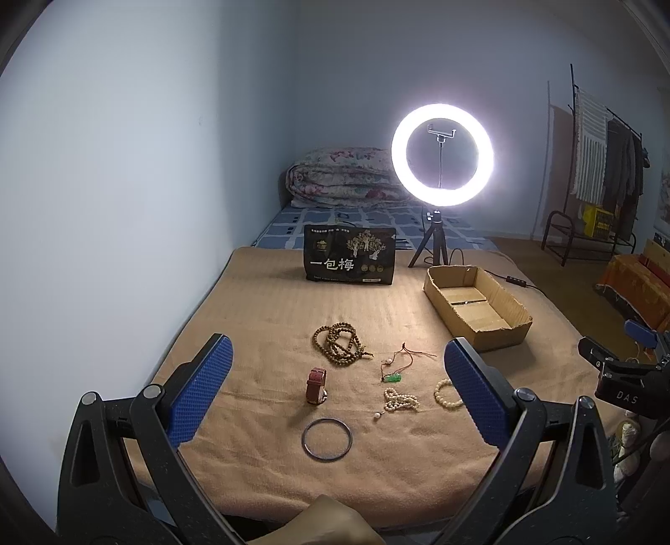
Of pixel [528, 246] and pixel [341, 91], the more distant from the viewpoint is pixel [528, 246].
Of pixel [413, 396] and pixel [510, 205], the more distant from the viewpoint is pixel [510, 205].
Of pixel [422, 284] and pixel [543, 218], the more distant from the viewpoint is pixel [543, 218].
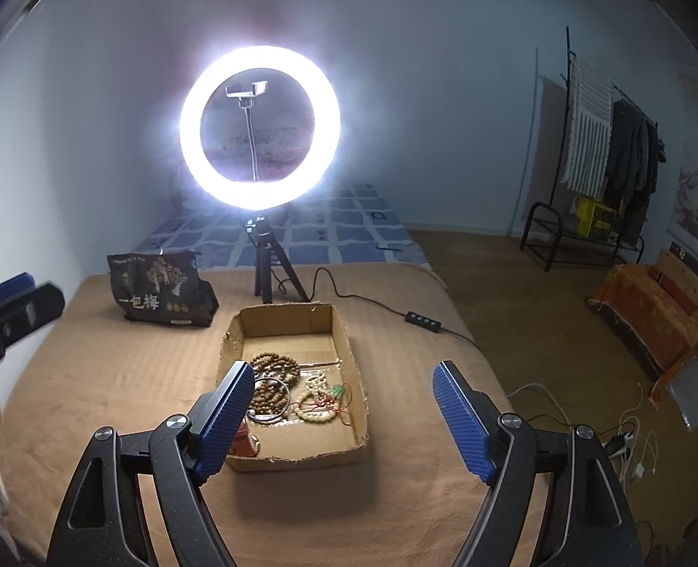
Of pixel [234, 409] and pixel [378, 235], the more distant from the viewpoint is pixel [378, 235].
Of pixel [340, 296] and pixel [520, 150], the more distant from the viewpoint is pixel [520, 150].
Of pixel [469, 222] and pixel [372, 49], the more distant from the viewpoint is pixel [469, 222].
